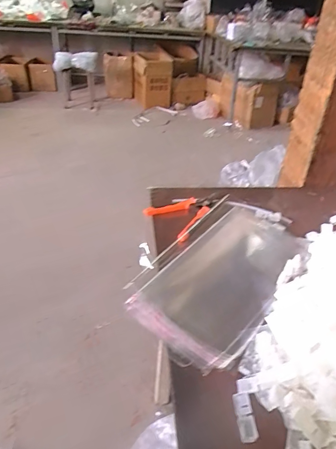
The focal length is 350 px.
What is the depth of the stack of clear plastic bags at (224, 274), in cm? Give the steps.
Edge pixels: (273, 212), (177, 357)
Physical size ≈ 32.5 cm
Size in pixels = √((273 − 177)² + (357 − 212)²) = 174 px
Distance = focal length × physical size ÷ size in pixels = 350 × 32.5 ÷ 174 = 65.4 cm
